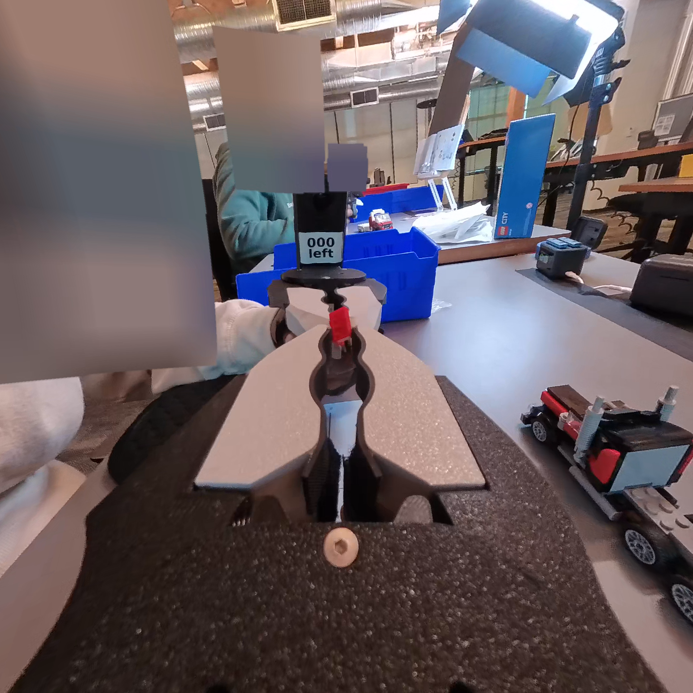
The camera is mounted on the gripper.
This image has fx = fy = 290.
### Pixel <627, 136> vs the blue bin at <393, 277>: is the first one farther from the camera?
Yes

### Does pixel <429, 104> sit beyond the 2 meters mark from the camera?
Yes

### please estimate depth for pixel <657, 126>
Approx. 2.64 meters

### what depth is pixel <295, 492> at
Approx. 0.07 meters

### What's the range from the camera to pixel <240, 656>?
Approx. 0.04 meters

